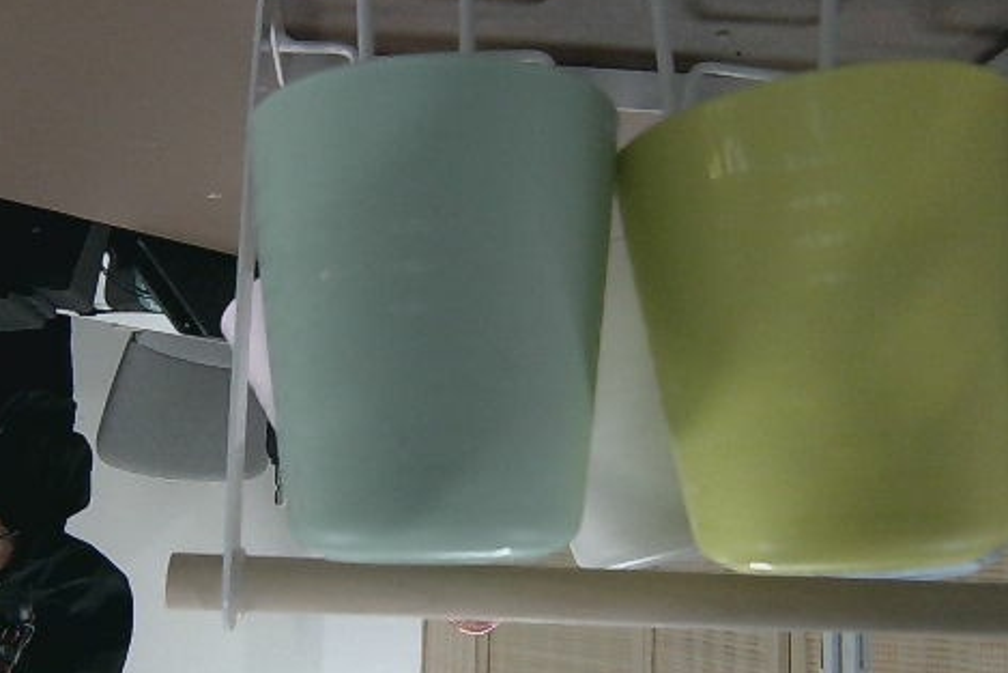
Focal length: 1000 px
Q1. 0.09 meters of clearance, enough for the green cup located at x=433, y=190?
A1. yes

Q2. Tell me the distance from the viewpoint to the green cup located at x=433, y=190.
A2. roughly 0.166 meters

